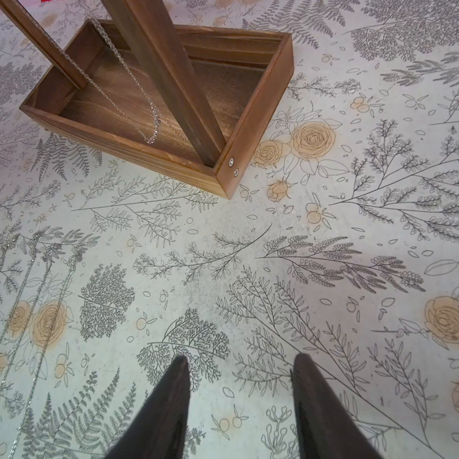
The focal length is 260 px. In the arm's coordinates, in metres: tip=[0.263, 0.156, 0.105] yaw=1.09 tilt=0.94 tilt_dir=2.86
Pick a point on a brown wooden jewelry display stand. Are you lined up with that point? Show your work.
Brown wooden jewelry display stand: pixel (214, 75)
Going straight down, the gripper lands at: (276, 366)
Gap right in the picture: about -0.055 m
Gap up in the picture: about 0.280 m
Picture right, in the arm's axes = (cos(yaw), sin(yaw)) = (cos(1.09), sin(1.09)) = (0.462, 0.887)
Picture up, in the arm's axes = (-sin(yaw), cos(yaw)) = (-0.887, 0.462)
Move = gap right * picture right + gap up * picture up = -0.055 * (0.462, 0.887) + 0.280 * (-0.887, 0.462) = (-0.274, 0.081) m
Goal = tip + move = (0.263, 0.156) + (-0.274, 0.081) = (-0.011, 0.237) m
Length of the move = sqrt((-0.274)^2 + 0.081^2) = 0.286 m
Lined up (within 0.02 m)? 0.286 >= 0.02, so no
